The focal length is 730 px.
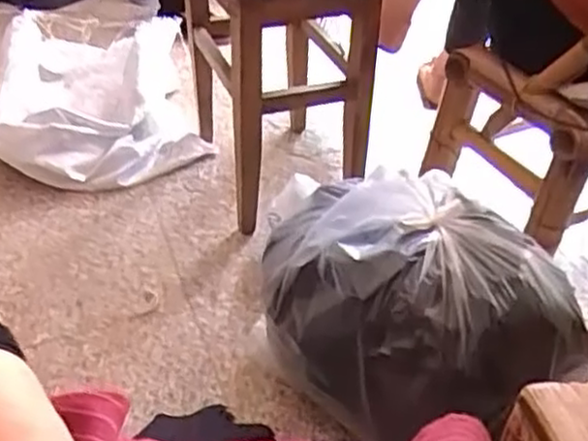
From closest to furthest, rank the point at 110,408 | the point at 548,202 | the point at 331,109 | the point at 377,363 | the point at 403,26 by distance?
the point at 110,408 < the point at 377,363 < the point at 548,202 < the point at 331,109 < the point at 403,26

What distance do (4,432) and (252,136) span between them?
0.84 meters

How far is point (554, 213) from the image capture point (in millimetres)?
1082

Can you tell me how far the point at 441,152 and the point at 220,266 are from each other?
443 millimetres

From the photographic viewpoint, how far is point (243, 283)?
1121 mm

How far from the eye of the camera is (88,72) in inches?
57.86

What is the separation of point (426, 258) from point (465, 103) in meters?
0.50

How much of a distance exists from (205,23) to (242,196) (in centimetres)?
28.9

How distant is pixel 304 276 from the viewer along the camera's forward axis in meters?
0.82

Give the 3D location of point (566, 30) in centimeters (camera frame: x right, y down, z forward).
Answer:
(38.2, -26.7, 102.5)

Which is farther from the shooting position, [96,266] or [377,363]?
[96,266]

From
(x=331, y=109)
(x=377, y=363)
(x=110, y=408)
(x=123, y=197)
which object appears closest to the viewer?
(x=110, y=408)

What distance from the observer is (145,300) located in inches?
42.18

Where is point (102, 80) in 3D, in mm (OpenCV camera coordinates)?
(-389, -283, 1463)

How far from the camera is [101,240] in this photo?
1.16 meters

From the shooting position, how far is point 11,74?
4.578 ft

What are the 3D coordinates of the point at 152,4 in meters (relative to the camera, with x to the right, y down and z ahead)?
(-0.334, -0.510, 1.699)

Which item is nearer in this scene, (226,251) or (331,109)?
(226,251)

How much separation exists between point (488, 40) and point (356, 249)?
59.3 cm

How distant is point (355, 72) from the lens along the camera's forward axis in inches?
42.05

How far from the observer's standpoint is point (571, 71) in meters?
1.02

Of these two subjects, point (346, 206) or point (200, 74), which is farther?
point (200, 74)

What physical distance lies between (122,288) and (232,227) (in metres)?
0.21
